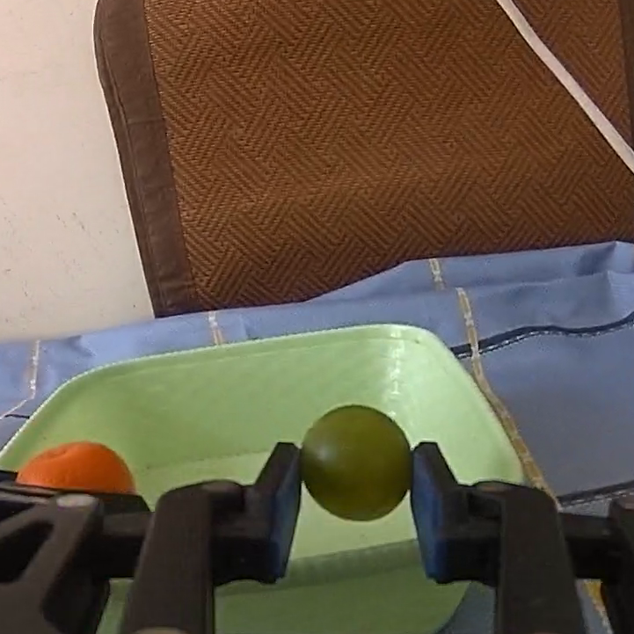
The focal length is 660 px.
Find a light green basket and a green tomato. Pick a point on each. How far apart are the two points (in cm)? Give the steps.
Light green basket: pixel (192, 415), depth ~ 30.6 cm
Green tomato: pixel (353, 447), depth ~ 13.9 cm
Gap in the image plane ~ 7.9 cm
Depth gap = 30.6 - 13.9 = 16.7 cm
Total distance = sqrt(gap in the image plane**2 + depth gap**2) = sqrt(7.9**2 + 16.7**2) = 18.5 cm
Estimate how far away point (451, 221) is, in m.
0.445
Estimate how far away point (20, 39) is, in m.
0.418
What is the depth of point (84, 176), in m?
0.451
